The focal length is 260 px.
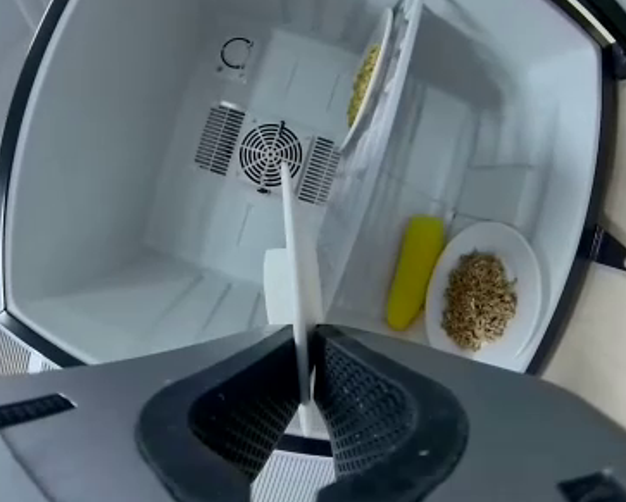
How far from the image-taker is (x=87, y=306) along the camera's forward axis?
0.18 meters

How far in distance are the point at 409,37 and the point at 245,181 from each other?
0.25m

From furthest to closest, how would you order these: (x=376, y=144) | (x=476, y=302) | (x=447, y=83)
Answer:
(x=447, y=83) → (x=476, y=302) → (x=376, y=144)

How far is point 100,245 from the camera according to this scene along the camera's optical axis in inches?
8.83

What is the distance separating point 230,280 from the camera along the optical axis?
340mm

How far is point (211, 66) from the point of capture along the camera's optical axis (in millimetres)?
275

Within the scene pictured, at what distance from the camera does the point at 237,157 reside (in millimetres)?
312

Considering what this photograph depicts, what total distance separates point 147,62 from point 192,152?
0.13 metres

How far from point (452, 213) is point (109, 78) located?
1.299ft

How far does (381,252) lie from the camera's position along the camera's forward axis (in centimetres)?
35.1

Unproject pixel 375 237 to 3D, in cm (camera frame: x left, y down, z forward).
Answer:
(-8.3, -1.7, 34.6)

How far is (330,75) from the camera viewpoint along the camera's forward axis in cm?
28.9

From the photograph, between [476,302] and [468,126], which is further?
[468,126]

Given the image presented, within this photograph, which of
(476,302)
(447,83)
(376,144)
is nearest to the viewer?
(376,144)

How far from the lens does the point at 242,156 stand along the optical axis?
306 mm

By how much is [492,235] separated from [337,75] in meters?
0.27

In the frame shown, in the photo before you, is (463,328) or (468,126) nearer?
(463,328)

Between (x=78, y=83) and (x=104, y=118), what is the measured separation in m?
0.04

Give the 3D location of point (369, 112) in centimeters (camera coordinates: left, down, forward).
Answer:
(-4.5, -10.5, 17.9)

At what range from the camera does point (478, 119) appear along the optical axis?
284mm

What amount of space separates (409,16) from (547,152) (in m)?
0.18

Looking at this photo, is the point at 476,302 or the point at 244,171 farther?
the point at 244,171

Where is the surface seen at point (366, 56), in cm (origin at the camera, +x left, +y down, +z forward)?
(-6.1, -21.0, 23.2)
